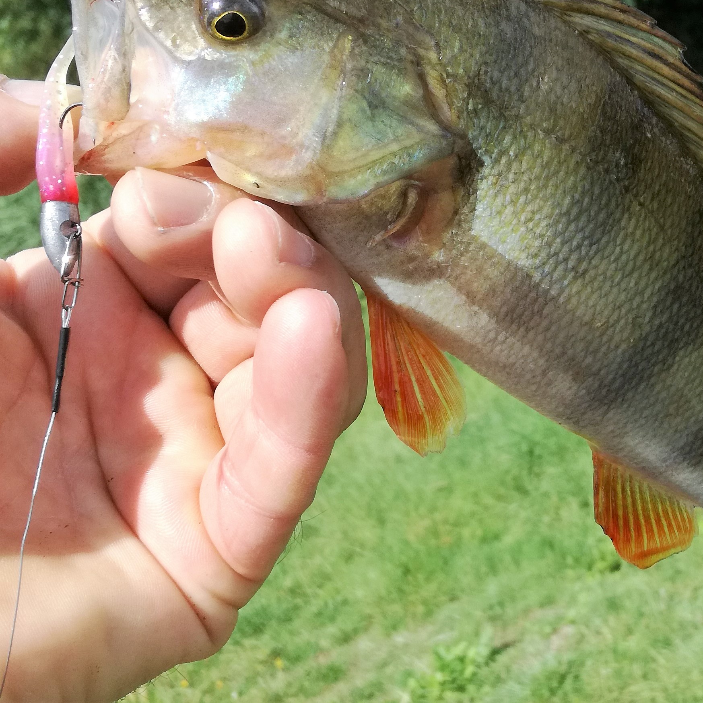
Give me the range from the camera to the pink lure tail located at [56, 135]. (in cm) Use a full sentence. The camera is separated from the pink lure tail located at [56, 135] by 22.0 centimetres.
